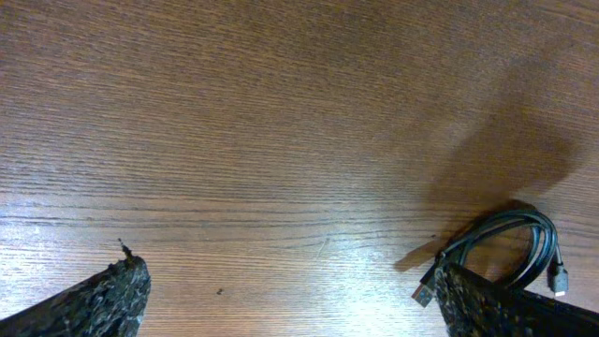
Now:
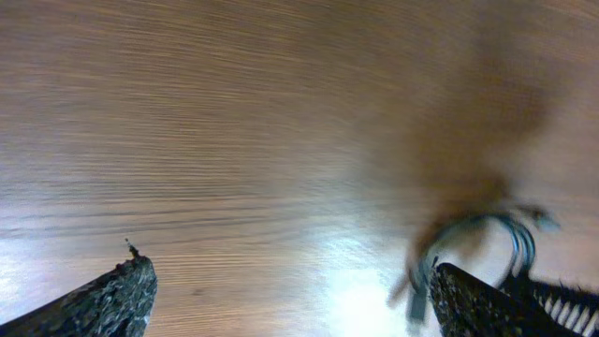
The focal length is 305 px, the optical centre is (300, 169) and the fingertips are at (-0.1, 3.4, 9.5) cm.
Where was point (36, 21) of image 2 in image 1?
[93, 22]
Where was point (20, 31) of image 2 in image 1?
[77, 31]
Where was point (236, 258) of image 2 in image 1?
[259, 261]
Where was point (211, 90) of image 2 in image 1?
[249, 94]
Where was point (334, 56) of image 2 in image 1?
[370, 66]
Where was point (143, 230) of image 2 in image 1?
[173, 227]
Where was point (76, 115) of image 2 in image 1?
[120, 112]
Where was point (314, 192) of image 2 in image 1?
[341, 200]
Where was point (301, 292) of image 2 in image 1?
[320, 299]
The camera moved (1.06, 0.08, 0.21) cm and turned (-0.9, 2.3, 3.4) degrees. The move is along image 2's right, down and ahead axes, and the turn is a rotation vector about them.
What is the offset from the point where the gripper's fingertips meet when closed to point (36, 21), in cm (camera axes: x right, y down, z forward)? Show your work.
In image 1: (93, 22)
Lens distortion: small
Without the rotation = (93, 22) rotated by (0.9, -2.3, -3.4) degrees = (64, 25)
Shift in x = 64 - 36 = 28 px
Pixels from centre = 64 - 300 = -236 px
Depth = (focal length * move right - pixels from centre * move ahead) / shift = (305 * 1.06 - (-236) * 0.21) / 28 = (323.3 - (-49.56)) / 28 = 372.86 / 28 = 13.3 cm
Right of the camera = (x - centre x) * depth / focal length = (36 - 300) * 13.3 / 305 = -11.5 cm
Down from the camera = (y - centre y) * depth / focal length = (21 - 169) * 13.3 / 305 = -6.5 cm
From the fingertips = (right, down, depth) - fingertips = (-11.5, -6.5, 13.3) - (-0.1, 3.4, 9.5) = (-11.4, -9.9, 3.8) cm
Between the fingers? no
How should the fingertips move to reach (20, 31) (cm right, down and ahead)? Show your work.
In image 1: (77, 31)
Lens distortion: small
Without the rotation = (77, 31) rotated by (0.9, -2.3, -3.4) degrees = (48, 35)
Shift in x = 48 - 20 = 28 px
Pixels from centre = 48 - 300 = -252 px
Depth = (focal length * move right - pixels from centre * move ahead) / shift = (305 * 1.06 - (-252) * 0.21) / 28 = (323.3 - (-52.92)) / 28 = 376.22 / 28 = 13.4 cm
Right of the camera = (x - centre x) * depth / focal length = (20 - 300) * 13.4 / 305 = -12.3 cm
Down from the camera = (y - centre y) * depth / focal length = (31 - 169) * 13.4 / 305 = -6.1 cm
From the fingertips = (right, down, depth) - fingertips = (-12.3, -6.1, 13.4) - (-0.1, 3.4, 9.5) = (-12.2, -9.5, 3.9) cm
Between the fingers? no
